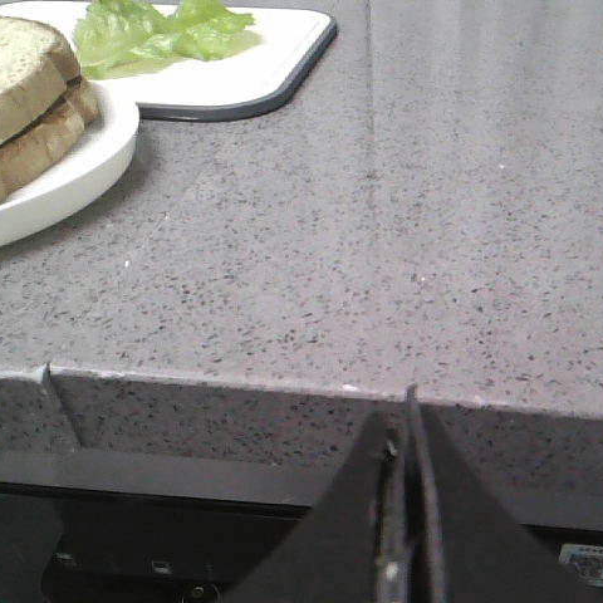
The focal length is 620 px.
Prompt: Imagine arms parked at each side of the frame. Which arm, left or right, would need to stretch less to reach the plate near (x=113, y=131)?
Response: left

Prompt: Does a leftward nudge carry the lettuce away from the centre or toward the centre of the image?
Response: away from the centre

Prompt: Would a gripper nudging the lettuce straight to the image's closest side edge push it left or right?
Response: left

